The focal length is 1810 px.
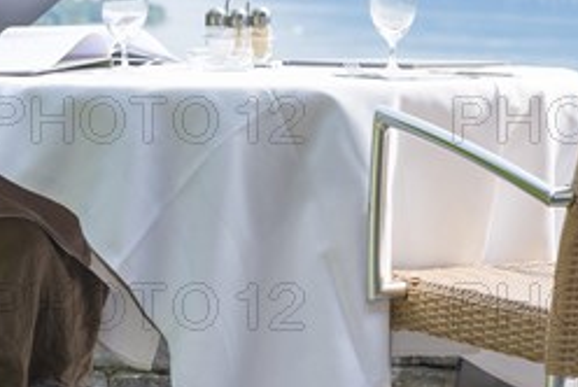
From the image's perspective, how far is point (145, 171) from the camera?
255 centimetres

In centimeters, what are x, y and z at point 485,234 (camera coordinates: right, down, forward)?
(31, 6, 284)

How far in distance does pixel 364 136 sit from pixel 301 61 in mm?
584

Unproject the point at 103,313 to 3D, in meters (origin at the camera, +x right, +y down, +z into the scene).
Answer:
(-0.31, 0.20, 2.99)

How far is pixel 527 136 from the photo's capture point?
9.09ft

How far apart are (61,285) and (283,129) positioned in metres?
0.55

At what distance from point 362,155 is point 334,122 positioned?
0.06 meters

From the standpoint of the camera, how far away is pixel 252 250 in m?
2.56

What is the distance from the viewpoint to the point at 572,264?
2.38 meters

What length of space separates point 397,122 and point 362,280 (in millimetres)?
254

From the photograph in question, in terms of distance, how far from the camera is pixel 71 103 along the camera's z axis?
2557mm

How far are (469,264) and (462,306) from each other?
260 millimetres

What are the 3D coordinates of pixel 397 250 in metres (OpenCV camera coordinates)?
(0.16, 0.09, 2.72)

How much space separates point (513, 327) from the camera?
2.50 metres

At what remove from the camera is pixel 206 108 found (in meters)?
2.51

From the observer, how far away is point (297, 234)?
2.58 meters

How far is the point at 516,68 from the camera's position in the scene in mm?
2931

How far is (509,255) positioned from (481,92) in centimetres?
34
